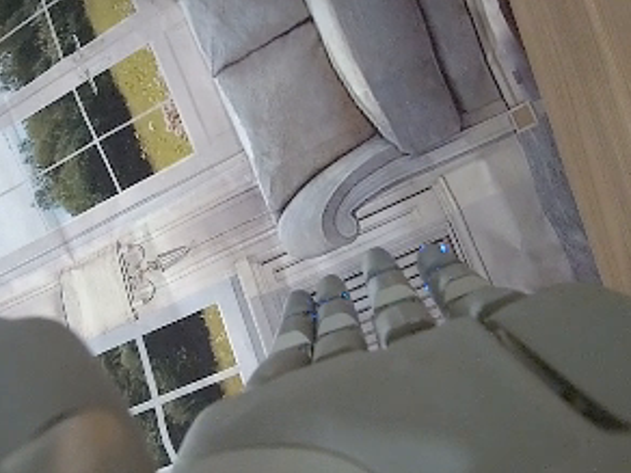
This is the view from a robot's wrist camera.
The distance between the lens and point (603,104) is 450 millimeters.
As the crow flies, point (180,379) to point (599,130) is 546 millimeters.
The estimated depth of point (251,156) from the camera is 644 millimeters.
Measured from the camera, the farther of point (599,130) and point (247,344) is point (247,344).
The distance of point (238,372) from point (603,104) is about 479 millimeters.
